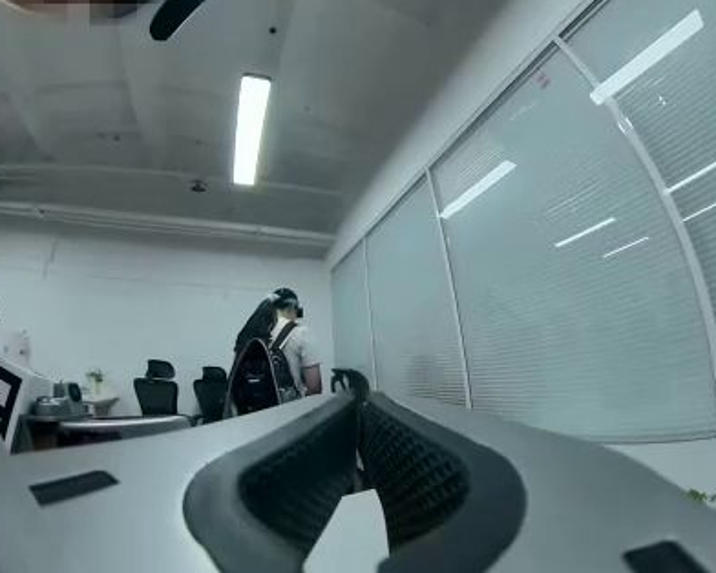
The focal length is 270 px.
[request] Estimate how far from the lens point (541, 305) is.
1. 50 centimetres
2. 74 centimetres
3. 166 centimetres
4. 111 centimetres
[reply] 4
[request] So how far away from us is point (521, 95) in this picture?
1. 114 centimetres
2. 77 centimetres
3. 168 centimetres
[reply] 1
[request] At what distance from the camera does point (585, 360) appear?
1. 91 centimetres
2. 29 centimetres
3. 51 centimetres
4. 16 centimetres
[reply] 1
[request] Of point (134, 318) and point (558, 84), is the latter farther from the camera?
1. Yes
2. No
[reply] 2
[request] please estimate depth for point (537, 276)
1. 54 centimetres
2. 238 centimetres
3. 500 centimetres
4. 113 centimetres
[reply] 4
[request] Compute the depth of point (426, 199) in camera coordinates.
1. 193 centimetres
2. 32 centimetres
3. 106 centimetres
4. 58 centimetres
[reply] 1
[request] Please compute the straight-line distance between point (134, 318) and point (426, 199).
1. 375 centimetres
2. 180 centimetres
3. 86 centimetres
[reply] 1
